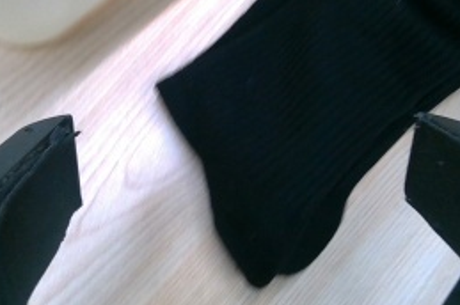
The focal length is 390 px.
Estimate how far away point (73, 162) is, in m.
0.094
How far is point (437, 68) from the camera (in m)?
0.186
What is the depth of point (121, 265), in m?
0.156
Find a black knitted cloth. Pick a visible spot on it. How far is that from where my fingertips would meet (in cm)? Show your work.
Where the fingertips would meet: at (233, 135), depth ≈ 11.4 cm
Black knitted cloth: at (354, 46), depth ≈ 18.6 cm
Forward = object depth - fingertip depth = 18.6 - 11.4 = 7.2 cm
Right of the fingertips ≈ 6.4 cm
Down from the fingertips ≈ -3.8 cm
Total distance = sqrt(forward^2 + right^2 + down^2) = sqrt(7.2^2 + 6.4^2 + (-3.8)^2) = 10.4 cm
